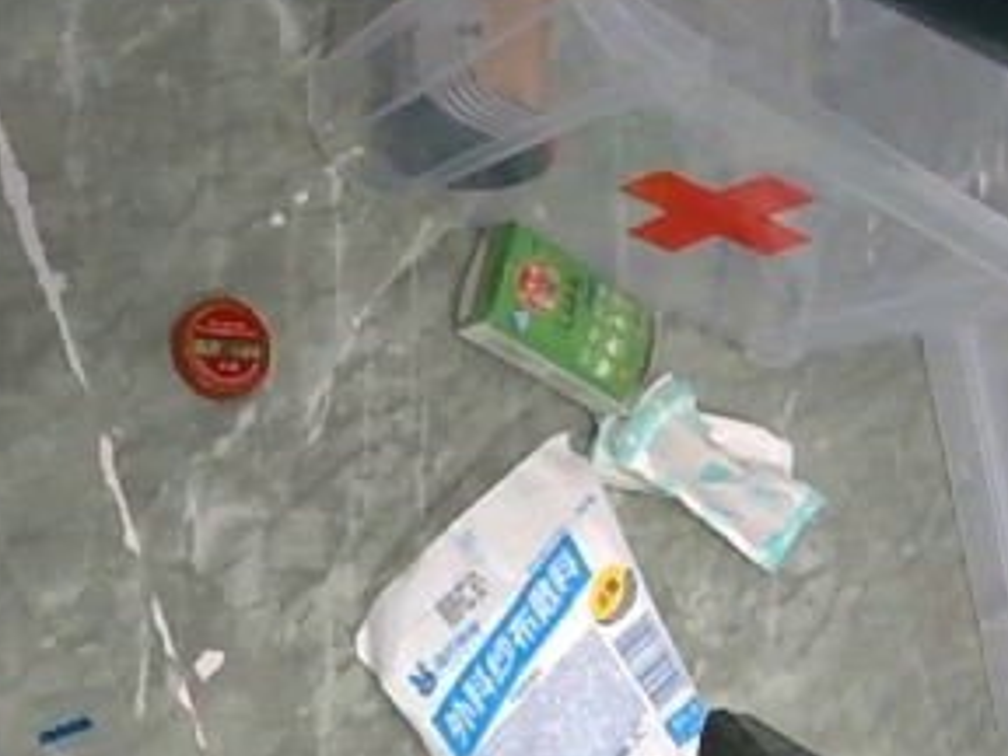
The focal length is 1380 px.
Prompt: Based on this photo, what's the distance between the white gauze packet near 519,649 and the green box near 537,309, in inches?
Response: The white gauze packet near 519,649 and the green box near 537,309 sit about 3.9 inches from each other.

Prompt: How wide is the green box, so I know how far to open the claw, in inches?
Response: The breadth of the green box is about 1.4 inches.

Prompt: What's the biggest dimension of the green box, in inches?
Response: Along its longest axis, the green box measures 2.4 inches.

